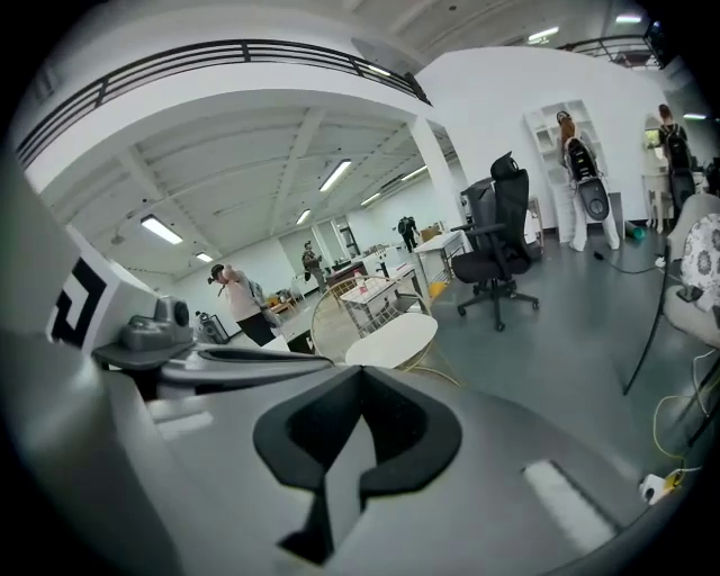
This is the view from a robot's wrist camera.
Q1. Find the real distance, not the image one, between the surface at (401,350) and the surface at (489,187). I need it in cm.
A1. 195.1 cm

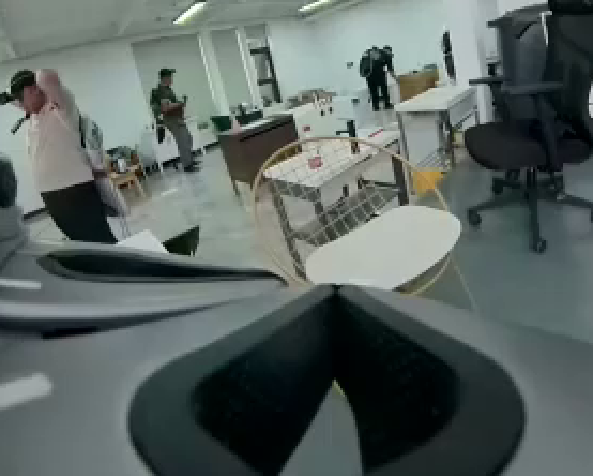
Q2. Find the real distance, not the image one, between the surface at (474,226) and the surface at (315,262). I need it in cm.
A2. 106.0 cm

